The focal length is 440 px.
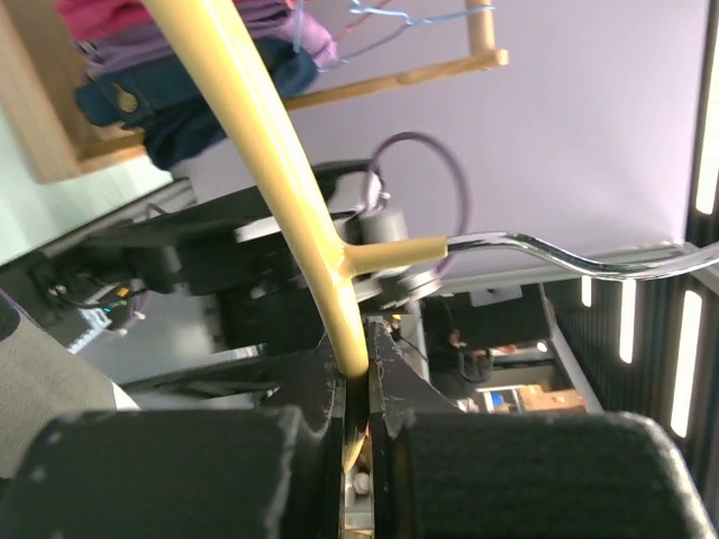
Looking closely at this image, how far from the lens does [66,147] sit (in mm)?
524

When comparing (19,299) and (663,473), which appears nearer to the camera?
(663,473)

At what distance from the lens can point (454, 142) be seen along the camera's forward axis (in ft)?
2.60

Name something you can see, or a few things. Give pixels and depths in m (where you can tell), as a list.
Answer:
- yellow bar (282, 168): 0.069 m
- metal hook (562, 253)

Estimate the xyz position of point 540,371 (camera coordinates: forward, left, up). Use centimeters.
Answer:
(476.6, -193.7, -107.1)

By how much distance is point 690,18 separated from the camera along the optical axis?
2.238ft

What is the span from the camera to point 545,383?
4.76 m

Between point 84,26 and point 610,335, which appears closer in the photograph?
point 84,26

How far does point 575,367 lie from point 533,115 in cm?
445.8

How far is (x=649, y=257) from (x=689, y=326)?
2.70 meters

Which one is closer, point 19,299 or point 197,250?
point 197,250

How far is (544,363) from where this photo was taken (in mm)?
4788

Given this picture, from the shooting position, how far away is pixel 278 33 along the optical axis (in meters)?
0.45

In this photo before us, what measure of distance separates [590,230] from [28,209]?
896 mm

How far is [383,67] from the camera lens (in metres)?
0.73

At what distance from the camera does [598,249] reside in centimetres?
85.3

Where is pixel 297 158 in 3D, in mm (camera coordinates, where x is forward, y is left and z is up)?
(71, 11, 19)

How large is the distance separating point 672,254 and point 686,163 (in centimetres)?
16.6
